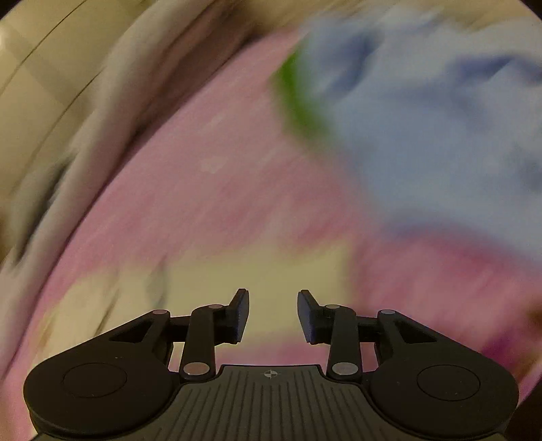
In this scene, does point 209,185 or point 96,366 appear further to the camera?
point 209,185

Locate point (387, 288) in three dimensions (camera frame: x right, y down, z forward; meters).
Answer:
(0.092, 0.042, 0.184)

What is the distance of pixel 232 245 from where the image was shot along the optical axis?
10.98 inches

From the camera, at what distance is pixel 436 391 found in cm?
4.2

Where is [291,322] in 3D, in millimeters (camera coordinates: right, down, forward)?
(17, 74, 208)

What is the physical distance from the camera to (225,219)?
0.302 meters

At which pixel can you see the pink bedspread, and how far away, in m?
[210,189], 0.341 m

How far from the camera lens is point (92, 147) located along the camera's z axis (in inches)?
19.20

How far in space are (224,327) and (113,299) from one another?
36.0 centimetres

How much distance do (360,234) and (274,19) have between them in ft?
2.007

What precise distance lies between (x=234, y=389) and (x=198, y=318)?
0.040m

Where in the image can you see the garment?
(429, 147)

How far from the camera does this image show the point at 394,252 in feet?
0.642

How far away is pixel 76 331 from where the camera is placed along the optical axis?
36.9 cm

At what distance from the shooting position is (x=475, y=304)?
0.476ft

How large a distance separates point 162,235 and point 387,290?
30.5 centimetres

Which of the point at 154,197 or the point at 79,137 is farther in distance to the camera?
the point at 79,137

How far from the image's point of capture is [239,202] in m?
0.305

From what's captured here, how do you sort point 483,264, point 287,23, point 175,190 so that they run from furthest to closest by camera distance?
point 287,23, point 175,190, point 483,264
